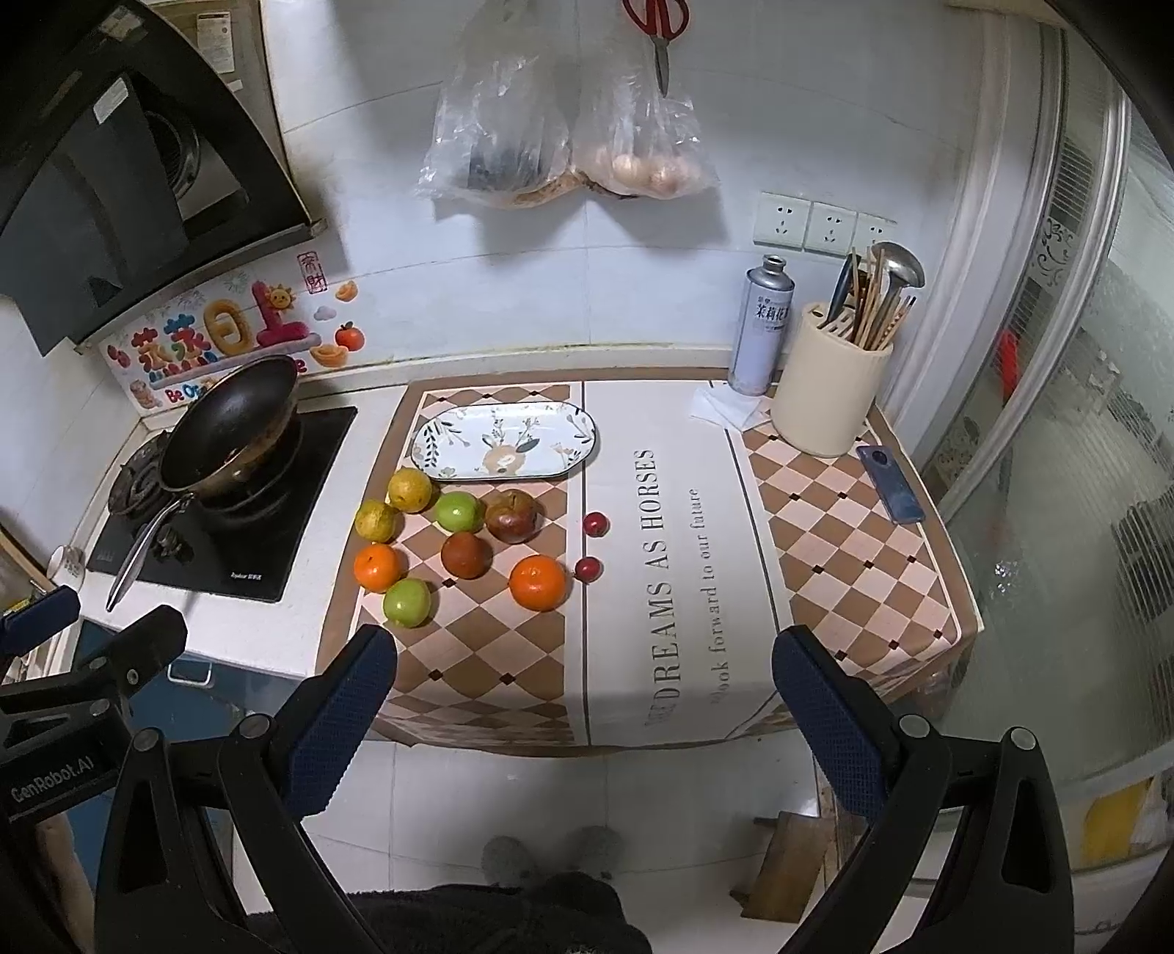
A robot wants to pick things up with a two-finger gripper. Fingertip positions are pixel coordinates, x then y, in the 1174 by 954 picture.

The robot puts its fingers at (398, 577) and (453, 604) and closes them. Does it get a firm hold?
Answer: No

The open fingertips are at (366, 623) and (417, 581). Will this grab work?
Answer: No

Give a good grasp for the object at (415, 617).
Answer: [[385, 629], [437, 586]]

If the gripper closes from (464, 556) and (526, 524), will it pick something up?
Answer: No

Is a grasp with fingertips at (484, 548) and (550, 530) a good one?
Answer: No

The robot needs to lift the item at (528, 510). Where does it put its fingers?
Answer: [[480, 531], [544, 514]]

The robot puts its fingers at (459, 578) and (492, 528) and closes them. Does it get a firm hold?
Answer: No

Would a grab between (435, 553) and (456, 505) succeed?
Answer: No

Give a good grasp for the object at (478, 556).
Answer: [[439, 573], [492, 547]]

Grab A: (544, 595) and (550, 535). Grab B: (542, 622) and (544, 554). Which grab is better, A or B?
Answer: B

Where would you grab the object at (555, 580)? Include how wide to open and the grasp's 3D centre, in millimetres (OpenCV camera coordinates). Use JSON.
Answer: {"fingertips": [[503, 597], [574, 578]], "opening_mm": 84, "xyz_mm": [-52, 102, 511]}

